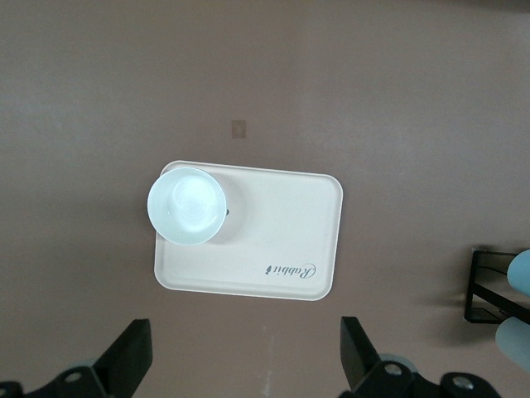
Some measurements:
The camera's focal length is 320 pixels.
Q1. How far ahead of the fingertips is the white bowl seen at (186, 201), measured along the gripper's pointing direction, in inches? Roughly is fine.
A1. Around 14 inches.

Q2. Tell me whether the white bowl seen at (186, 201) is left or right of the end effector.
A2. Left.

